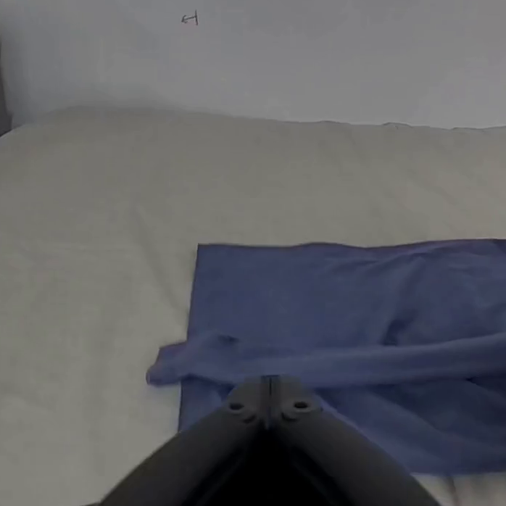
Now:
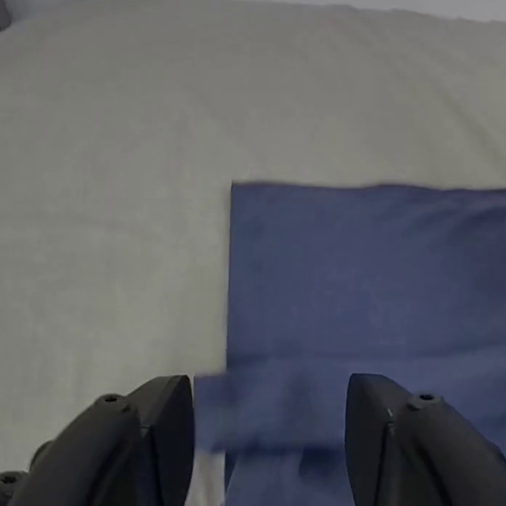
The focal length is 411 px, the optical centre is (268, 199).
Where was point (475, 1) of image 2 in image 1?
[472, 107]
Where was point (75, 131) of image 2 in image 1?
[23, 279]
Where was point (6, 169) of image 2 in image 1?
out of view
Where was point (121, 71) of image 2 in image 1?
[84, 207]
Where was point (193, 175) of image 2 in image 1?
[121, 348]
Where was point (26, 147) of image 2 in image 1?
out of view
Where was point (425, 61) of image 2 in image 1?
[407, 191]
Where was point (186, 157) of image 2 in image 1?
[120, 324]
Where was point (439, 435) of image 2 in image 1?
on the gripper
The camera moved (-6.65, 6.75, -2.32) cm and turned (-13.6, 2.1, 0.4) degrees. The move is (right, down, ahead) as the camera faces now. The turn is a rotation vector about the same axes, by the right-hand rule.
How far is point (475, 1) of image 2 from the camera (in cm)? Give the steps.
Match in image 1: (472, 107)
Lens distortion: too large to triangulate
Depth ~ 104.2 cm
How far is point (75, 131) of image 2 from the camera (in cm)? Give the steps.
Match in image 1: (23, 279)
Lens distortion: too large to triangulate
Depth ~ 40.0 cm
